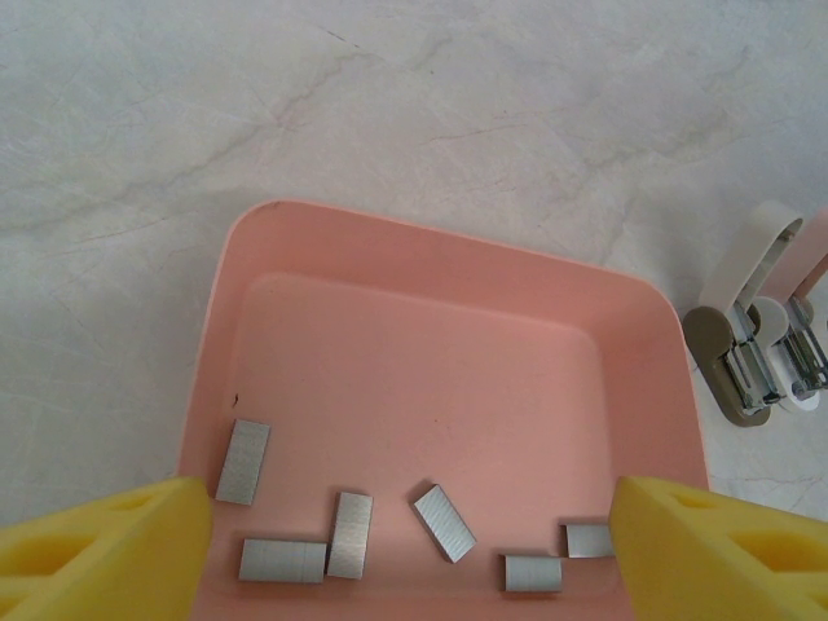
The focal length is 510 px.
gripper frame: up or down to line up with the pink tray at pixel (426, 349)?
down

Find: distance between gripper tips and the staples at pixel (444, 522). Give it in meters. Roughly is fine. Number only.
0.10

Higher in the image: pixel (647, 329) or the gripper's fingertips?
pixel (647, 329)

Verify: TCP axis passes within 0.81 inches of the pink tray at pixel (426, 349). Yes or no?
no

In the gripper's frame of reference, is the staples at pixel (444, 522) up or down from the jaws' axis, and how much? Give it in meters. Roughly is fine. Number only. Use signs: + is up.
-0.08

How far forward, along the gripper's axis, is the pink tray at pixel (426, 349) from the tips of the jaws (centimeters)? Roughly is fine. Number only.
12

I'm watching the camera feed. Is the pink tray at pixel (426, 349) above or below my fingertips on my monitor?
above

